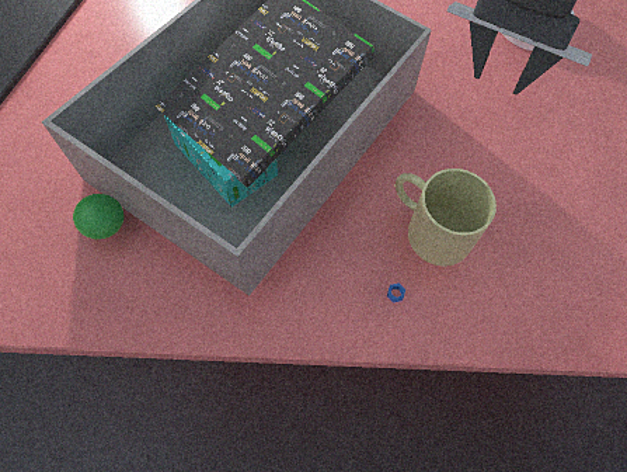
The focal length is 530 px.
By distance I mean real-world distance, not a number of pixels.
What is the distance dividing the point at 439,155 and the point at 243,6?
0.345 m

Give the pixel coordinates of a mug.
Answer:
[452, 210]

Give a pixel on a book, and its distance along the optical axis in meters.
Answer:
[267,83], 0.630 meters

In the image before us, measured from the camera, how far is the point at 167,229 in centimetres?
61.6

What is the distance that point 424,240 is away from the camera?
0.613 metres

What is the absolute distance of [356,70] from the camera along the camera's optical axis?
629mm

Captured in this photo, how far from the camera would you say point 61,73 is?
2.484 ft

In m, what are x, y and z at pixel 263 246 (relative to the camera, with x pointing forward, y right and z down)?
(0.568, -0.051, 0.010)

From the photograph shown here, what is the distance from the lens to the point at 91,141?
2.134ft

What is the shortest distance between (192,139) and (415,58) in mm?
297

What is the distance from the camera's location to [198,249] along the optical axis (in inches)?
23.57

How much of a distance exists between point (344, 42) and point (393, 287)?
11.74 inches

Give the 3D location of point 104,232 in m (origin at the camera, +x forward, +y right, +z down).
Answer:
(0.625, -0.233, -0.005)

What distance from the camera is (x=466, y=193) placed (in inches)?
24.73

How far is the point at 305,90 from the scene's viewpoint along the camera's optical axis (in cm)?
61.8

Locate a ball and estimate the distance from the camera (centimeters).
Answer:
(98,217), 61.5 centimeters

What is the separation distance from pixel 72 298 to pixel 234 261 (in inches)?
8.31
